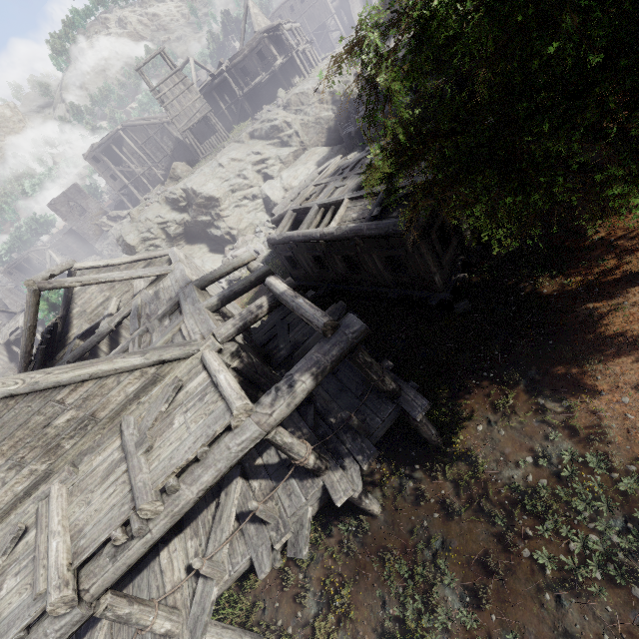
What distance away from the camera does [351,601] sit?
7.59 m

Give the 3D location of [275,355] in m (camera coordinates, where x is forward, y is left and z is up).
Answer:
(11.20, 1.56, -1.28)

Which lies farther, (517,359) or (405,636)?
(517,359)

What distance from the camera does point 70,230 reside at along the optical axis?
5650 cm

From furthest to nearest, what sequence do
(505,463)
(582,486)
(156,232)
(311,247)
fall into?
(156,232) > (311,247) > (505,463) > (582,486)

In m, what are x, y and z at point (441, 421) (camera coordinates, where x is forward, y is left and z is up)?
(9.12, -3.49, -2.92)

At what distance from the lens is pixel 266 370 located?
8.39 metres

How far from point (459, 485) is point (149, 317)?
35.7 ft

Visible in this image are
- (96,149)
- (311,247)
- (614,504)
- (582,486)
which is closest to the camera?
(614,504)

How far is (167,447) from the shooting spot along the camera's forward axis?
20.8ft

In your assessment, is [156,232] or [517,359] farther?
[156,232]

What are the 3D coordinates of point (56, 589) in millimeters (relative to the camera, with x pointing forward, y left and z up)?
(5262, 4333, -4448)

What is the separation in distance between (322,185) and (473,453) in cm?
1458

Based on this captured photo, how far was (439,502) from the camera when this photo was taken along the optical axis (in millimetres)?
7906

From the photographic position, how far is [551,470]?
23.3 ft

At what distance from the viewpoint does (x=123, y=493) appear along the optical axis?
20.0 feet

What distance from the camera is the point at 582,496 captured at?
21.5ft

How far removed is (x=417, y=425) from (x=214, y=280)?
8.31 metres

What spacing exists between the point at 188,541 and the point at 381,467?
5.33 metres

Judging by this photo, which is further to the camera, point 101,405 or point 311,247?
point 311,247

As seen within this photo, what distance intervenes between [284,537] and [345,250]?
9768mm

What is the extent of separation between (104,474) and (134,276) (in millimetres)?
10304

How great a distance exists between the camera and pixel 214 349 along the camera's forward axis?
24.8ft
